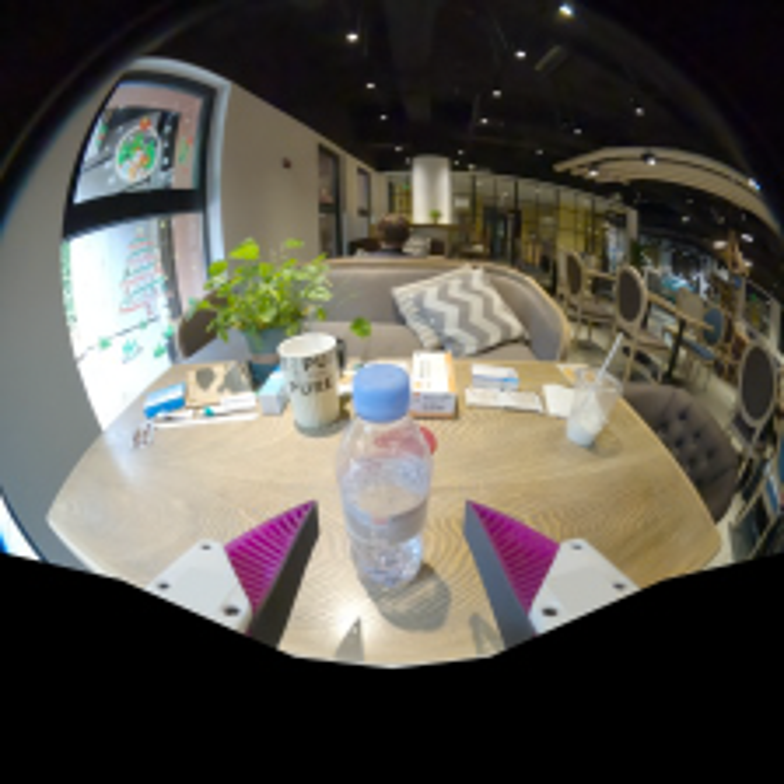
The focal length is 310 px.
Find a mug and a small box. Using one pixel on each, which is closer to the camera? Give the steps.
Mug: at (313, 376), depth ≈ 42.8 cm
Small box: at (432, 379), depth ≈ 51.2 cm
Depths: 42.8 < 51.2
Answer: mug
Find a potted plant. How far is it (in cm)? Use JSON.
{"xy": [260, 292], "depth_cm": 53.6}
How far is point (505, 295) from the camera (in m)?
1.39
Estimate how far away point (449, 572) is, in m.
0.27
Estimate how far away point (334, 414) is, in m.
0.49
